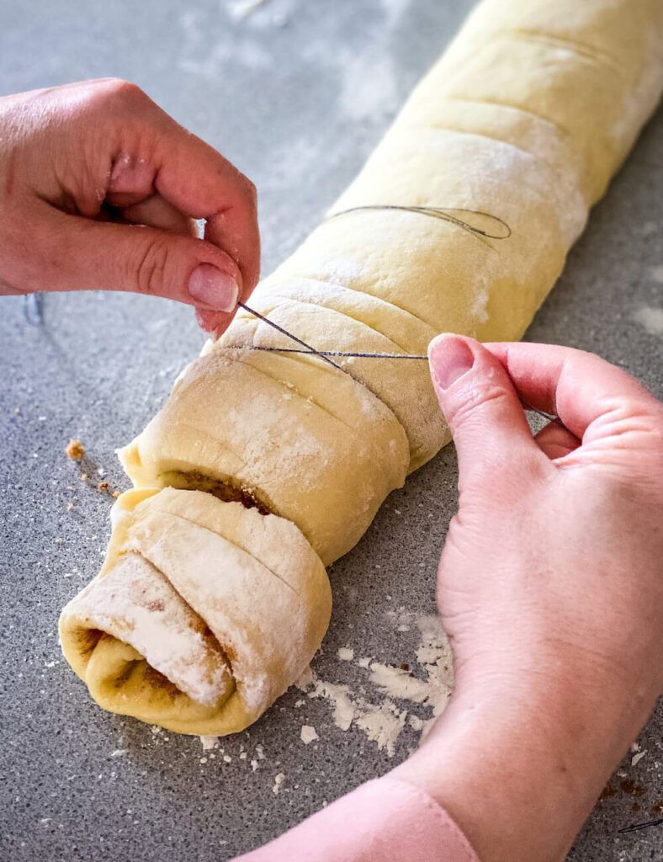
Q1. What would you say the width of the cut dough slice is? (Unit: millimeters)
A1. 78 mm wide.

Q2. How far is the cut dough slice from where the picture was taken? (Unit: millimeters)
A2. I'd say 359 mm.

